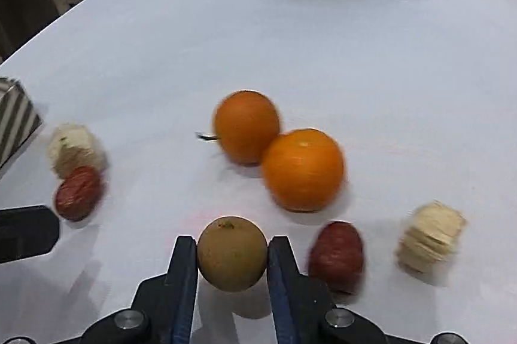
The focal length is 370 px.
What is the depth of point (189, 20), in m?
0.284
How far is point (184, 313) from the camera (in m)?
0.089
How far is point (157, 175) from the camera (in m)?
0.180
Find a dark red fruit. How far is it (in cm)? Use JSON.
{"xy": [336, 255], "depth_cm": 11.9}
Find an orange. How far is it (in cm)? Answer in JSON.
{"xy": [303, 166], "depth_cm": 13.6}
